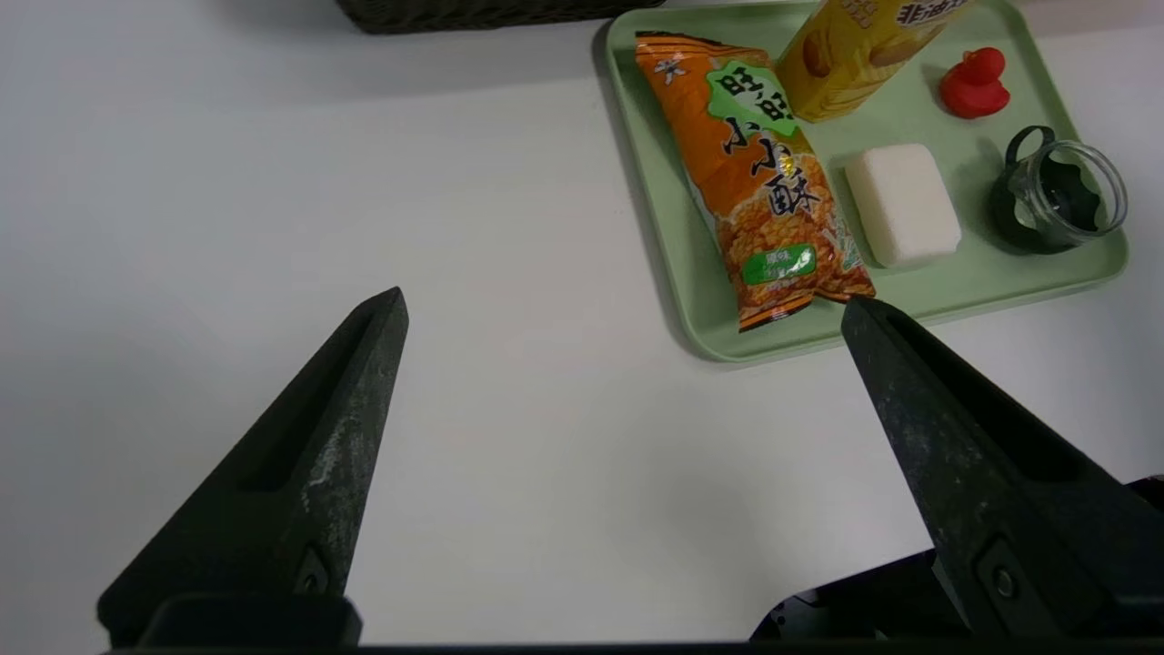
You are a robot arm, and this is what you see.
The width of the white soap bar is 64 millimetres.
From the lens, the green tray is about 428 millimetres away.
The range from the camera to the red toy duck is 448 millimetres.
